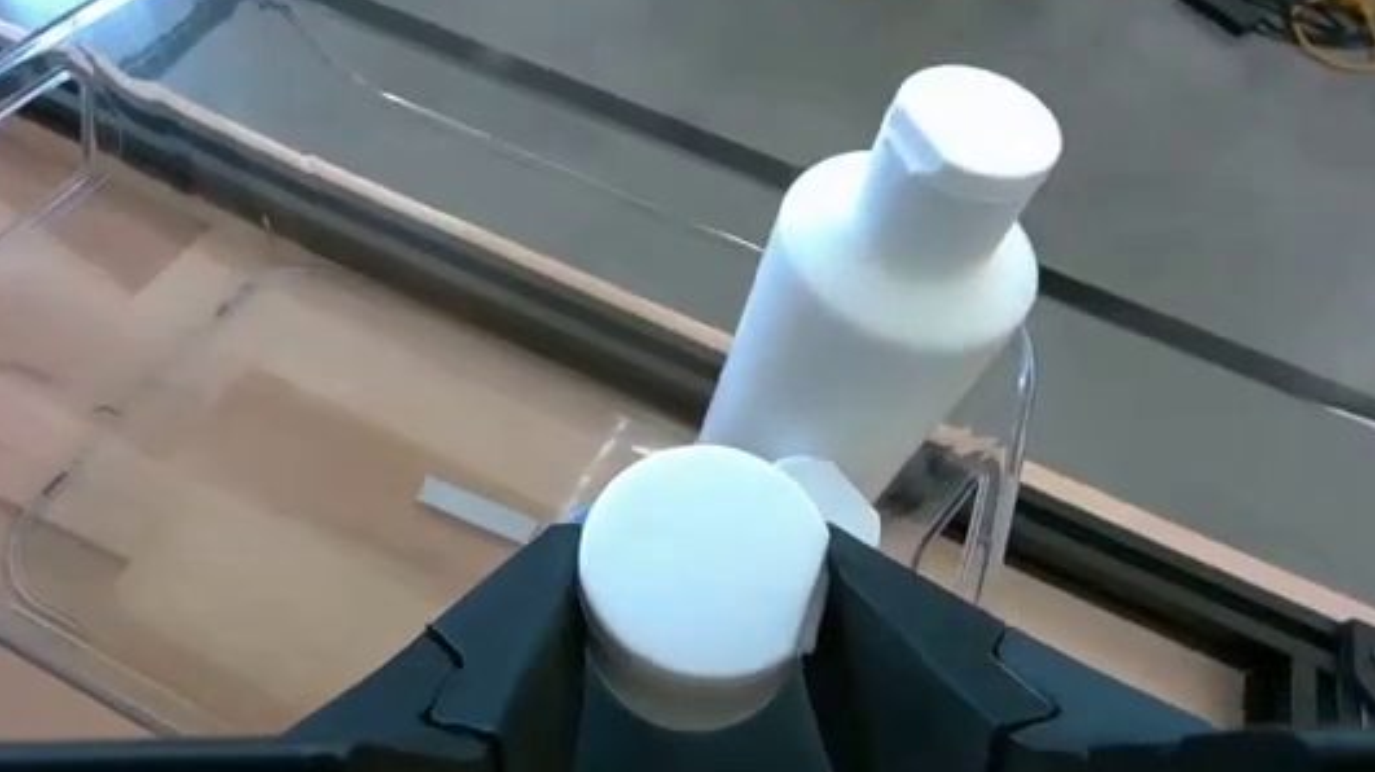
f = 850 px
> If the true camera distance of the white cap at 703,537 were mistakenly recorded as the distance of the white bottle at 894,286, would the recorded value for the white bottle at 894,286 be too high or too low?
A. too high B. too low
B.
> Is the white bottle at 894,286 neither left of the centre nor in the exact middle of the photo?
A. yes B. no
A.
> As a diptych made by cutting this image in two, which panel shows the white bottle at 894,286, left or right?
A. right B. left
A.
